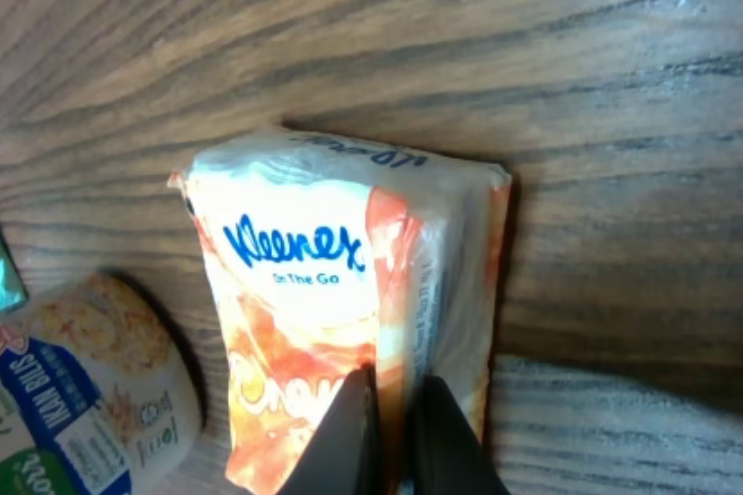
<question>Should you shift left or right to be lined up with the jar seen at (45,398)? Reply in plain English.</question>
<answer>The jar seen at (45,398) is positioned to the gripper's left.</answer>
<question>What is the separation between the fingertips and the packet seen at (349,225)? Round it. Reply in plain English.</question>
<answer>Straight-line range from the fingertips to the packet seen at (349,225): 0.03 metres.</answer>
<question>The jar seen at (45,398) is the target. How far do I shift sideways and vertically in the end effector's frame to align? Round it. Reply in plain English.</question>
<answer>To line the gripper up with the jar seen at (45,398) in its own frame, it should move 0.09 metres to the left and 0.03 metres down.</answer>
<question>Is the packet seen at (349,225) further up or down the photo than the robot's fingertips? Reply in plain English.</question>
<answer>In the photo, the packet seen at (349,225) appears further up.</answer>
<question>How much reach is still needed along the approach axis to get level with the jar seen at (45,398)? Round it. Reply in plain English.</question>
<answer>The forward offset of the jar seen at (45,398) from the gripper's fingertips along the gripper's axis is 0.04 metres.</answer>
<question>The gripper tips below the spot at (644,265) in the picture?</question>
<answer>Yes.</answer>
